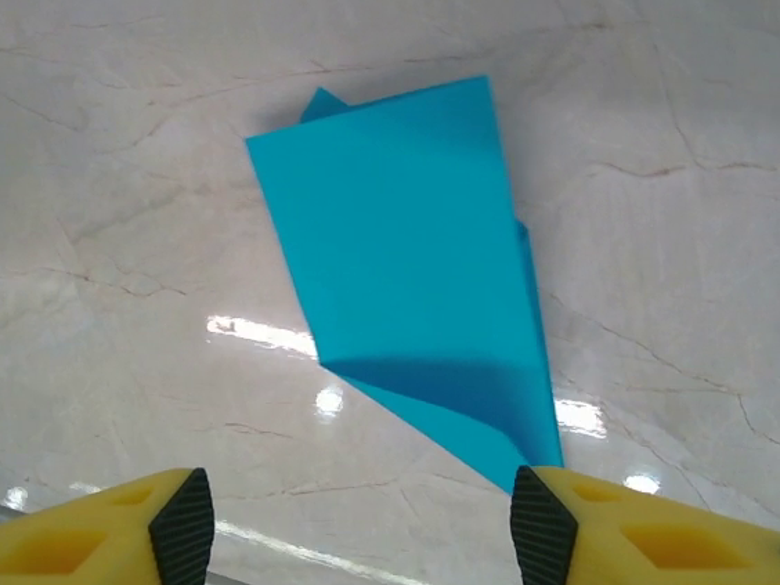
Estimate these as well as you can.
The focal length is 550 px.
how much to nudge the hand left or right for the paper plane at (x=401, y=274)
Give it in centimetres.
1.7 centimetres to the right
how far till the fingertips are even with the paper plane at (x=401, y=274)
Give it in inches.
about 5.1 inches
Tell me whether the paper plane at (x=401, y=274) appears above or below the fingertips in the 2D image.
above
